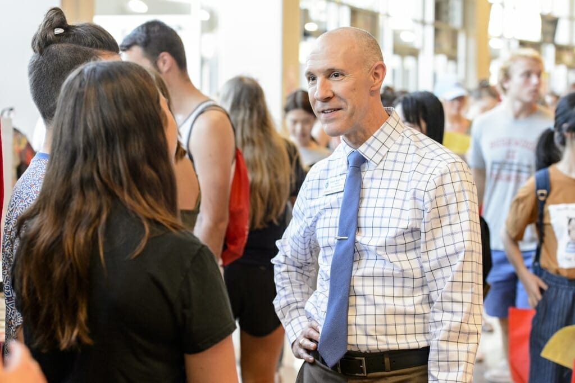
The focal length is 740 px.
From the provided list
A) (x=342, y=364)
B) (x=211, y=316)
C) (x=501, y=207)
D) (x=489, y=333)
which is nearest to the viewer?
(x=211, y=316)

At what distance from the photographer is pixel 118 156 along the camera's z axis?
1.46 m

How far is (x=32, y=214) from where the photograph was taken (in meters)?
1.51

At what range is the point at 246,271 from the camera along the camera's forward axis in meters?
3.46

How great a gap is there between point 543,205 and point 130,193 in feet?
7.45

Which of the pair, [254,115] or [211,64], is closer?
[254,115]

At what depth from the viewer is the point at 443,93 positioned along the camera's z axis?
266 inches

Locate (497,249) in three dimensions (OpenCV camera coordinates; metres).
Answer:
(1.26, 0.35, 4.44)

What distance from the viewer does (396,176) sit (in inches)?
78.9

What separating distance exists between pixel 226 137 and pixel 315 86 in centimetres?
93

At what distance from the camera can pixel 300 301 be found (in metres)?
2.29

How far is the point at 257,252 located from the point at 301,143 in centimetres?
151

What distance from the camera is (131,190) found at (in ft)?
4.78

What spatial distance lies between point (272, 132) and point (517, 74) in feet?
5.95

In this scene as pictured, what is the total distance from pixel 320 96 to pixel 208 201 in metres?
1.08

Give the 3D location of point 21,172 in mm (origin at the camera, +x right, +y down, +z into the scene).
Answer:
(-1772, -123, 4906)

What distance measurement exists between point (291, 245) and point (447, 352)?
0.64 meters

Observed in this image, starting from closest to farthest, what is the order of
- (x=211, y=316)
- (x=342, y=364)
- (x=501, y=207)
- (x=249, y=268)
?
1. (x=211, y=316)
2. (x=342, y=364)
3. (x=249, y=268)
4. (x=501, y=207)

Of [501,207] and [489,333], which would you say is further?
[489,333]

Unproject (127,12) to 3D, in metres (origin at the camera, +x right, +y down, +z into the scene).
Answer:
(-1.60, -1.79, 7.40)

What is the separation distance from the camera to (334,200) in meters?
2.11

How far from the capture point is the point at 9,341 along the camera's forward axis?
178 cm

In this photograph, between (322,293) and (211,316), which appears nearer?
(211,316)
